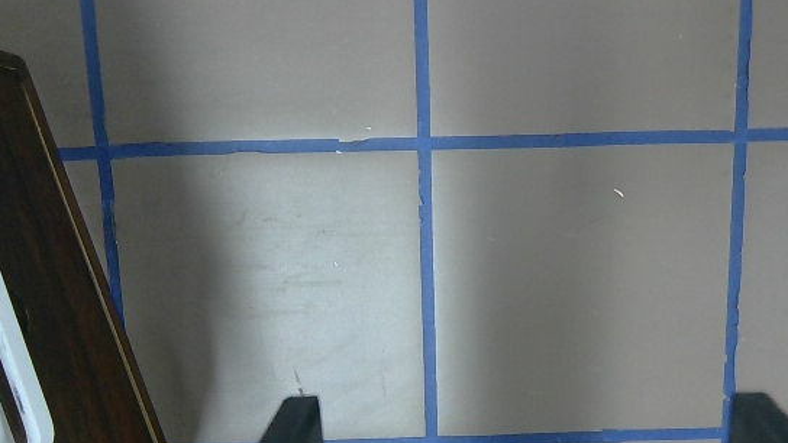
With respect to the gripper tips, the lateral displacement of the white handle seen at (15,355) is 10.0 inches left.
Looking down the gripper's axis, the fingertips are behind the white handle seen at (15,355) by 7.0 inches.
